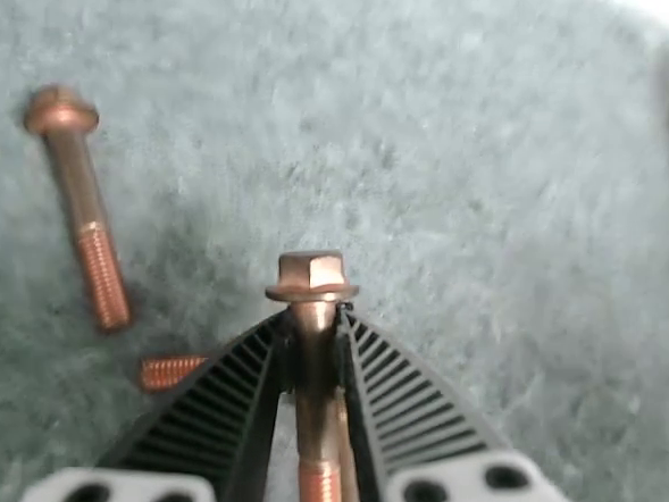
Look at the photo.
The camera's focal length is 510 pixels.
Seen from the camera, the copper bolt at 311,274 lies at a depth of 11.4 cm.
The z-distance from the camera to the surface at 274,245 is 17.3 cm.
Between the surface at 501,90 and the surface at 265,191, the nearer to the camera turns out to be the surface at 265,191.
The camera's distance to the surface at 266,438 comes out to 10.1 cm.
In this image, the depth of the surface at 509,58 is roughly 26.7 cm.
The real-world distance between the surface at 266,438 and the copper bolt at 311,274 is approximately 3.5 cm.
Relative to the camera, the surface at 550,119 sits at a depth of 25.8 cm.
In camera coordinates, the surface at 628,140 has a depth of 27.5 cm.
